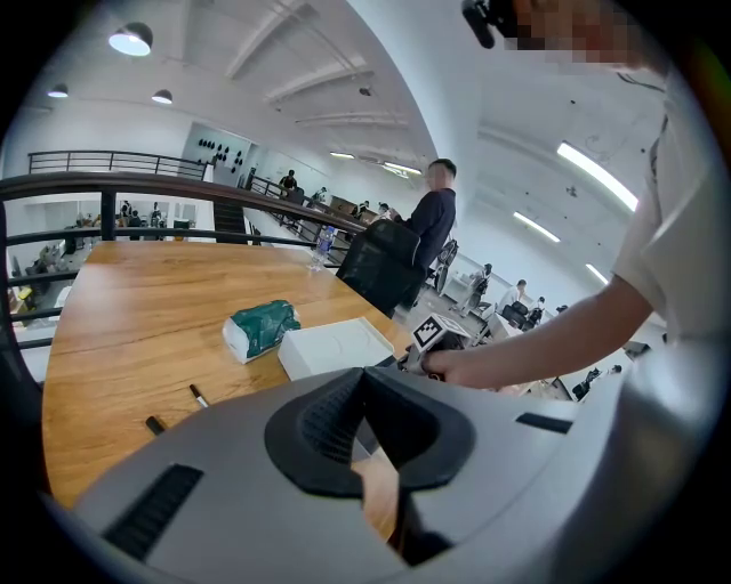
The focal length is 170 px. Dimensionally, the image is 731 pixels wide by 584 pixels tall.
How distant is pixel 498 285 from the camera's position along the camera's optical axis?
4246mm

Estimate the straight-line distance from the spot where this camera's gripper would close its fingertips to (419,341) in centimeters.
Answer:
22.2

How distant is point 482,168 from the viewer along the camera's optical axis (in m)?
3.05

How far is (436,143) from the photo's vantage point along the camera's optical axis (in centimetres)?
151.6

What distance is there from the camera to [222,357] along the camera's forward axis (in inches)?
10.92

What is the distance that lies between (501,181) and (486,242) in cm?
174.7

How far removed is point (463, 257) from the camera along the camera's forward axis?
15.319 ft

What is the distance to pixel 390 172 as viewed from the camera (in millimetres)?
4772

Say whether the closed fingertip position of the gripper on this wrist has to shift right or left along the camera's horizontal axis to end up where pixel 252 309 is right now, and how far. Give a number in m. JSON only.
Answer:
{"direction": "left", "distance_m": 0.244}

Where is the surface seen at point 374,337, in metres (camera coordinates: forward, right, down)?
(0.471, 0.029, 0.140)

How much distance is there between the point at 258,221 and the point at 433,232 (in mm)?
4486

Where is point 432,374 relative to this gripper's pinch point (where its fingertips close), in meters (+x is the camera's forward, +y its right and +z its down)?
(0.160, 0.111, 0.100)

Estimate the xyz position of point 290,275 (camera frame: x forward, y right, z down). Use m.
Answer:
(0.695, -0.309, -0.050)

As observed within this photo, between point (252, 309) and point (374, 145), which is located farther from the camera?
point (374, 145)

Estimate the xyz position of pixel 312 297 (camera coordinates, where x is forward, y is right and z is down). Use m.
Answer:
(0.639, -0.196, 0.038)

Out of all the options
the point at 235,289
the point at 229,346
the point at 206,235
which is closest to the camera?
the point at 229,346

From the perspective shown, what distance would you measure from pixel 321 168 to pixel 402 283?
6.45m

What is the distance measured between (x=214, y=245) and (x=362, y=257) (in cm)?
78.0

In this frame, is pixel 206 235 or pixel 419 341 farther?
pixel 206 235

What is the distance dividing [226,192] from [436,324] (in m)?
0.97

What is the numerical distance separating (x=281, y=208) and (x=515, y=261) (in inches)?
223.98

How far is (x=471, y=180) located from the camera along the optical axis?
11.067 feet

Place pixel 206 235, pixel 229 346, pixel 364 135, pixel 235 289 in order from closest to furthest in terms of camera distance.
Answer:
pixel 229 346
pixel 235 289
pixel 206 235
pixel 364 135

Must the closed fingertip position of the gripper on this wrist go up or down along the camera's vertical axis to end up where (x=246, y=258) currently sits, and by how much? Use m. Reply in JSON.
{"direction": "up", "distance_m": 0.174}

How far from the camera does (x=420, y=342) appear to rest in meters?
0.30

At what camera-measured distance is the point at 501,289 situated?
165.75 inches

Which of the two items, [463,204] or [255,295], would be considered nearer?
[255,295]
